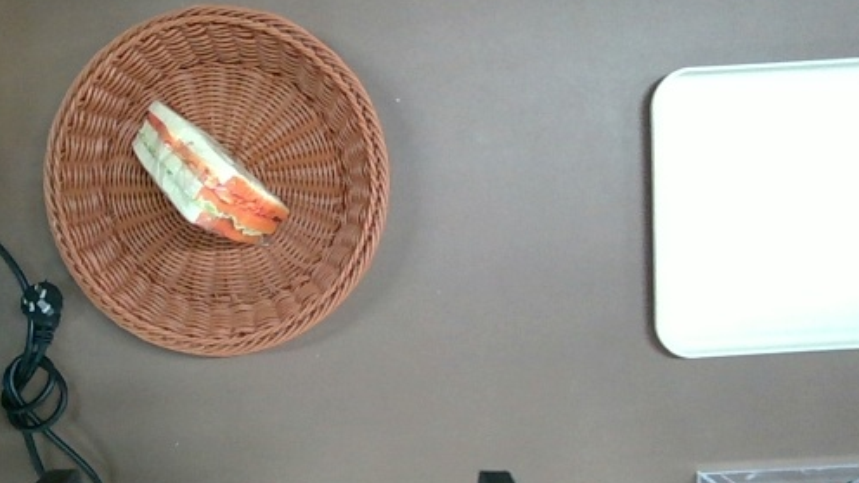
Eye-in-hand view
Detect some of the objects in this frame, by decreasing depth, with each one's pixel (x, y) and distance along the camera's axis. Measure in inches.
1. brown wicker basket: [277, 97], 23.6 in
2. wrapped sandwich: [205, 184], 19.5 in

